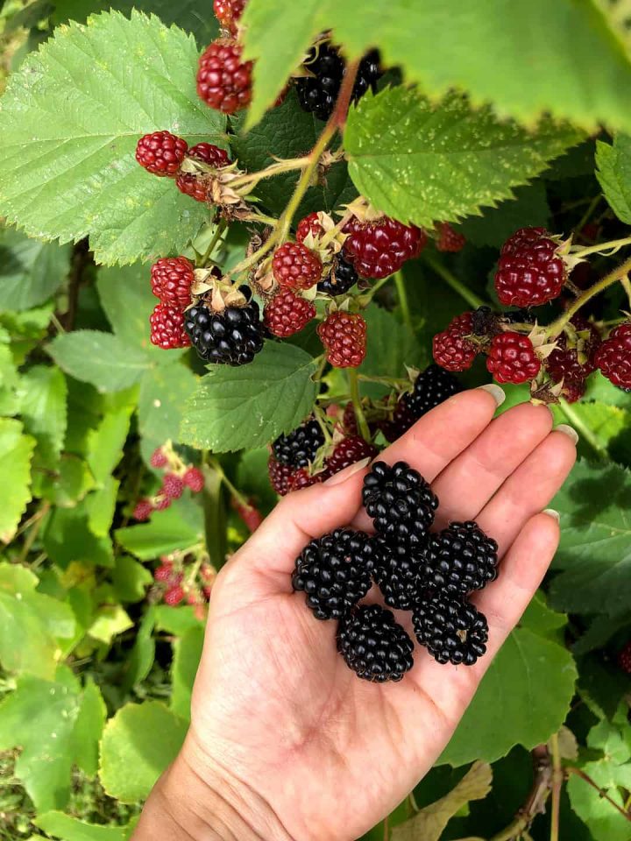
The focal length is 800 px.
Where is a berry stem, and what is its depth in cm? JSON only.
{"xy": [358, 404], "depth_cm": 26.9}
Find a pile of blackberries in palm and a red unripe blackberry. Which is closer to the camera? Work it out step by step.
Pile of blackberries in palm: at (400, 579), depth ≈ 26.9 cm
Red unripe blackberry: at (381, 245), depth ≈ 21.1 cm
Compare the depths: 21.1 < 26.9
Closer: red unripe blackberry
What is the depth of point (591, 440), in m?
0.318
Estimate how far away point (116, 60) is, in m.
0.237
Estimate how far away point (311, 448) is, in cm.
28.3
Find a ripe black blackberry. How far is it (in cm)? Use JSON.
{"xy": [335, 571], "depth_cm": 26.9}
